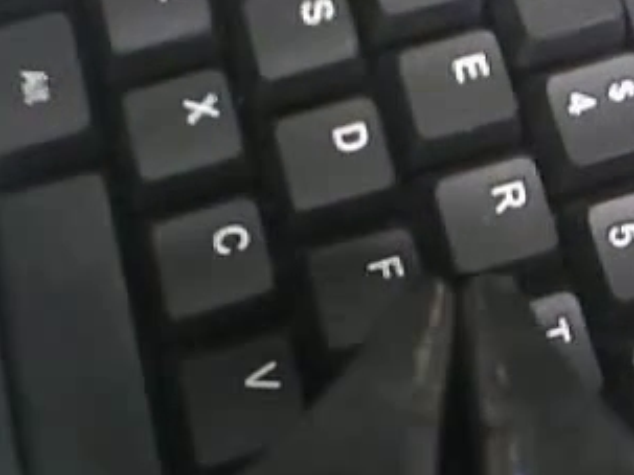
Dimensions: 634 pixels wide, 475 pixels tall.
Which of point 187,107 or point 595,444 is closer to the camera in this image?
point 595,444

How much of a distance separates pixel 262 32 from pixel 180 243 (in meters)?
0.031

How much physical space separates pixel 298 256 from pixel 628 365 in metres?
0.046

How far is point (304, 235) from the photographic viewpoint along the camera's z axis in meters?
0.141

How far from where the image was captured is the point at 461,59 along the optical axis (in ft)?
0.461

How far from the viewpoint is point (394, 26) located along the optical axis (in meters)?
0.143

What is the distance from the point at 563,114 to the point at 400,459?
0.241 ft

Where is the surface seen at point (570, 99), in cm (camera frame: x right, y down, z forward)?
(3.5, -1.9, 13.8)

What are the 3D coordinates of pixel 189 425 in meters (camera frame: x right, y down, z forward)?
(-0.016, 0.023, 0.138)

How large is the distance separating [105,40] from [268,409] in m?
0.056

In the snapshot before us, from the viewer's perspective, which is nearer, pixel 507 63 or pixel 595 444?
pixel 595 444

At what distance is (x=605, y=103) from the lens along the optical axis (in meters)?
0.137

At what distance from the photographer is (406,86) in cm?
14.1

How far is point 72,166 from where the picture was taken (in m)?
0.147

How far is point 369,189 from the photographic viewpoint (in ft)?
0.457

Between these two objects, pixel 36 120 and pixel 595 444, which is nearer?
pixel 595 444

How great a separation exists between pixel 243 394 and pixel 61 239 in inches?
1.27

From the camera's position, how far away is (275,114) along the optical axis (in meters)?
0.144

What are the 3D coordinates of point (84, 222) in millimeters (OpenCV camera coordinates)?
(-31, -2, 144)

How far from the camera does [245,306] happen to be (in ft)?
0.457

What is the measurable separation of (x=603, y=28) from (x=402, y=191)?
1.44 inches
